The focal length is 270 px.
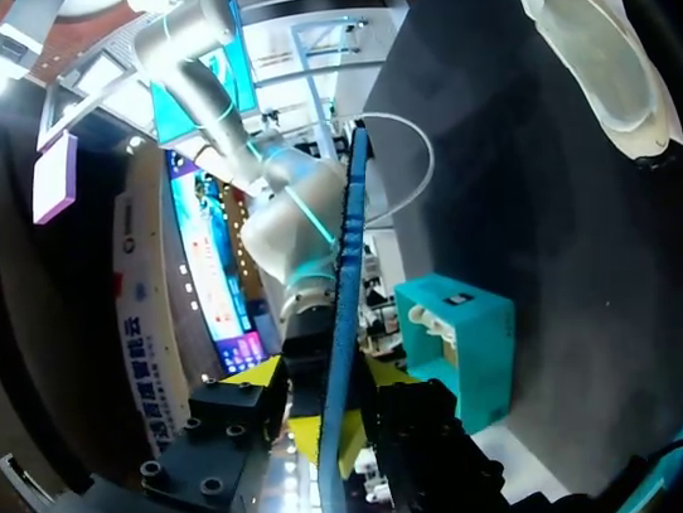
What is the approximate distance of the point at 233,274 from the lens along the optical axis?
20.919 feet

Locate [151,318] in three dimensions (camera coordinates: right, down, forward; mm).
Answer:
(-3863, 1281, 4360)

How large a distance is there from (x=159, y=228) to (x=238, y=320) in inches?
125.94

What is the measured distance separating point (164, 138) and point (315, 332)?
1.617 metres

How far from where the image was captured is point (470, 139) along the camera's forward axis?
0.424m

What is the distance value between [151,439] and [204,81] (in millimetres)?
6955

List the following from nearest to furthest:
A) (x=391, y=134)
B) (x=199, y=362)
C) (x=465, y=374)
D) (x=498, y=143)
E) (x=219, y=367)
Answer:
(x=498, y=143) → (x=465, y=374) → (x=391, y=134) → (x=199, y=362) → (x=219, y=367)

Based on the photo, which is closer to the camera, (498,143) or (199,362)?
(498,143)

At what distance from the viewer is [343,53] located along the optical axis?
102.56 inches

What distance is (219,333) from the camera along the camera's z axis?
6393mm

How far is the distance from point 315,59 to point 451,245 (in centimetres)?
339.9

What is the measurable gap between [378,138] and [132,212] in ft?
18.396

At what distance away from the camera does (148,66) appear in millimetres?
273

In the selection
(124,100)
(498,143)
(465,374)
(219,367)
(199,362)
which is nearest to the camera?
(498,143)

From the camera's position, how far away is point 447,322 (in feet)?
1.410

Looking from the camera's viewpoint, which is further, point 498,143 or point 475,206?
point 475,206

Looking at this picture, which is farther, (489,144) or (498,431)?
(498,431)

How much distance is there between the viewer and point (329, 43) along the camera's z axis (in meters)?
2.529

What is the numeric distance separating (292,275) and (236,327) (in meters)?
6.956

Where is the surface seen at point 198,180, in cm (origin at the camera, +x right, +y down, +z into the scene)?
(-359.0, -193.1, 586.4)

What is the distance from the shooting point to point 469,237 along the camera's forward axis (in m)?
0.539

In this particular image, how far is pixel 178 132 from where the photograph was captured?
1.224 metres

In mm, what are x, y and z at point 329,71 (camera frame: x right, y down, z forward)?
(-53, -1145, 1362)
